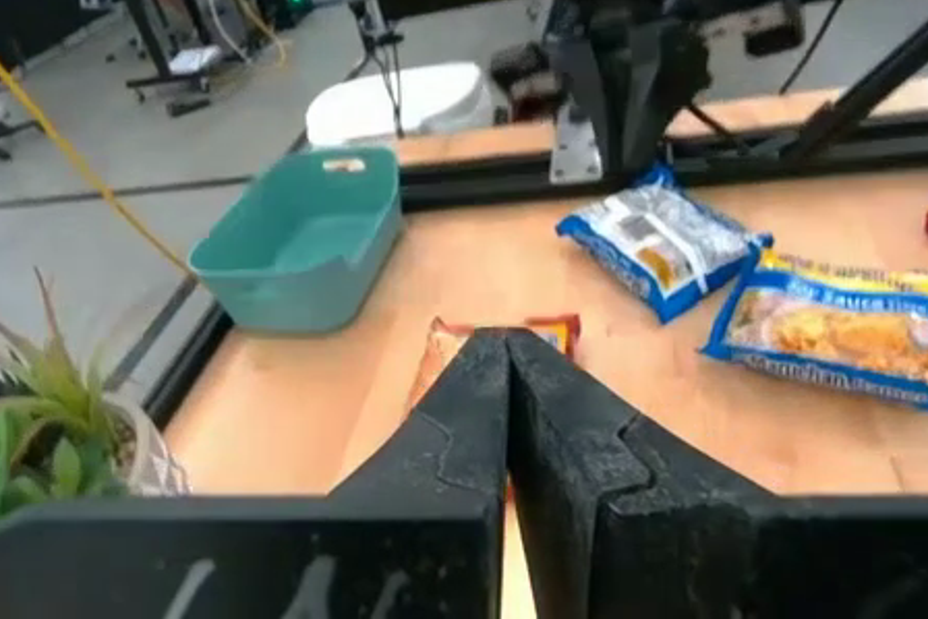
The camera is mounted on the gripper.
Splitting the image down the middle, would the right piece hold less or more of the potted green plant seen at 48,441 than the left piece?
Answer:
Less.
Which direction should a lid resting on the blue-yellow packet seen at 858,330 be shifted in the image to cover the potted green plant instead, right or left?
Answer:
Left.
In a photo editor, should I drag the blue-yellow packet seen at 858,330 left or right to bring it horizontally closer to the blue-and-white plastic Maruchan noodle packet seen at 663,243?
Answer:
Left.
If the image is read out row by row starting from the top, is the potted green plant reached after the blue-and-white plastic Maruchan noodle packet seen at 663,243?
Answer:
Yes.
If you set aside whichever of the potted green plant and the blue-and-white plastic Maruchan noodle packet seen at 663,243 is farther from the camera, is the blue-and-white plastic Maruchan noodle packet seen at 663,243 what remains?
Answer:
No.
